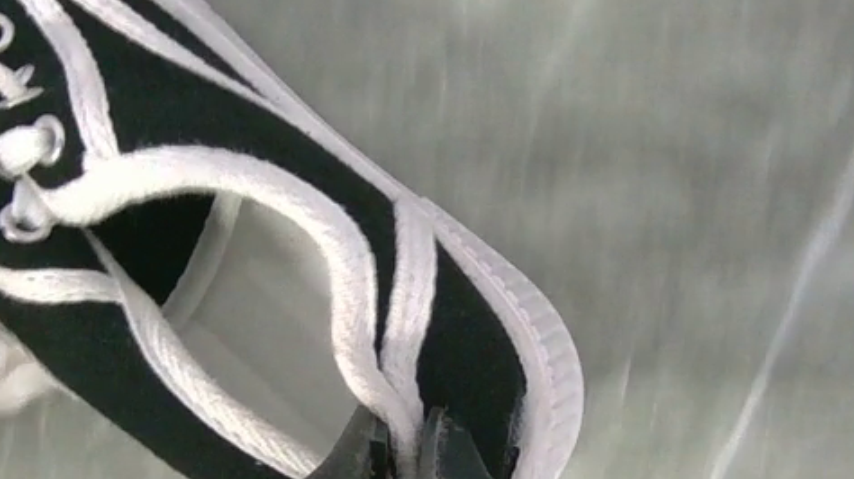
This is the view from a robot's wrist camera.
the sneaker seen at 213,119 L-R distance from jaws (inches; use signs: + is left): 1.5
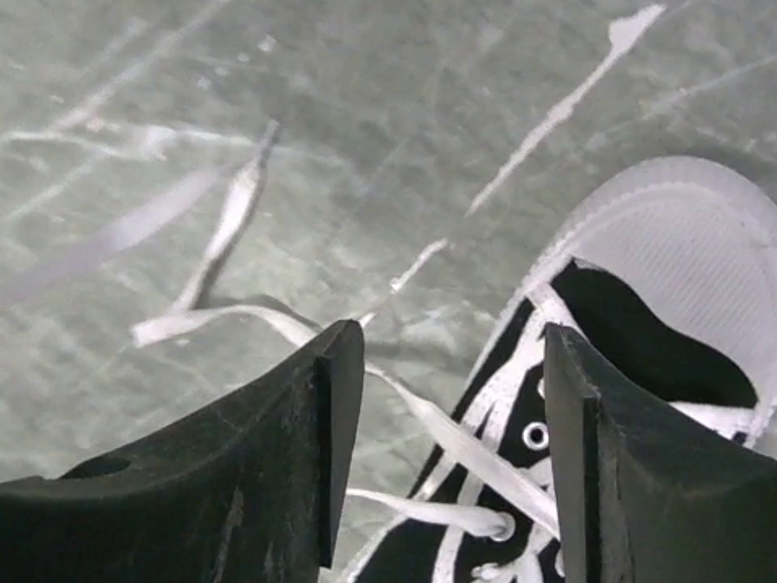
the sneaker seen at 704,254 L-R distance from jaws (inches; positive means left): -2.9
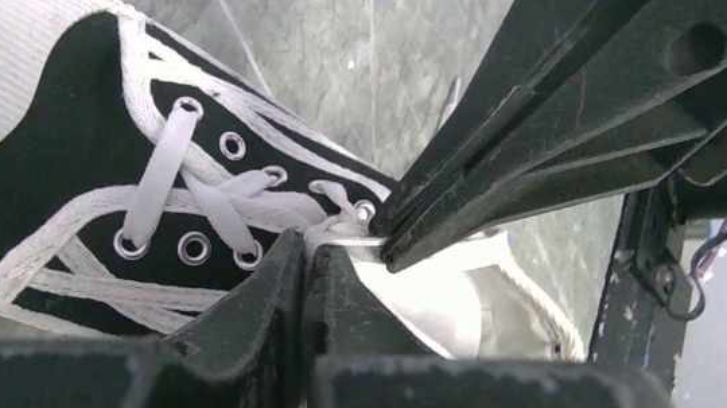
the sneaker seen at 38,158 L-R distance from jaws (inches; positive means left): 2.6
